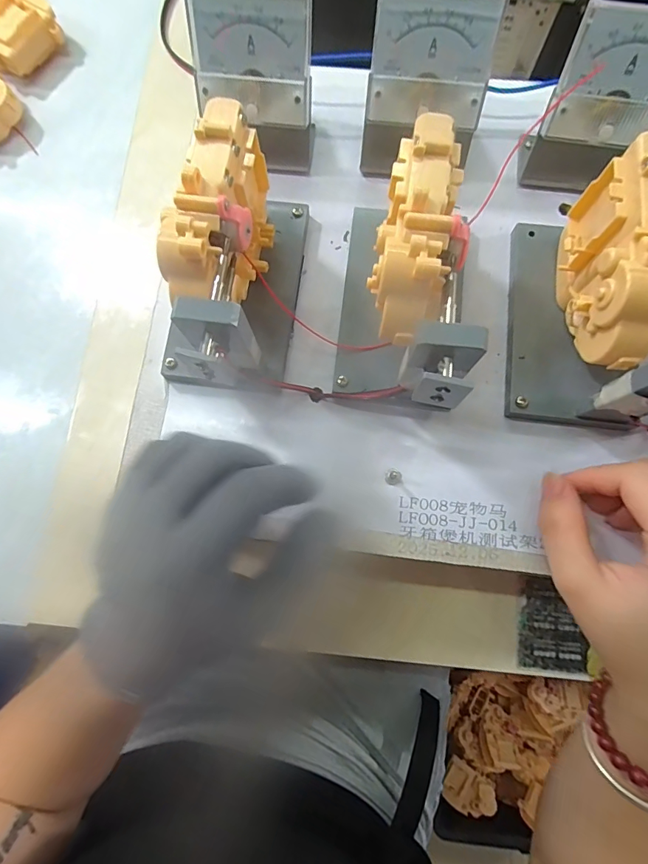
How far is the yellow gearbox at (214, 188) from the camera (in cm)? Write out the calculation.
Edges: (210, 99), (210, 298)
True span ≈ 9.7 cm
Apparent span = 298 − 99 = 199 px
Focal length ≈ 430 px
Depth = focal length × true span / apparent span = 430 × 9.7 / 199 = 21.0 cm
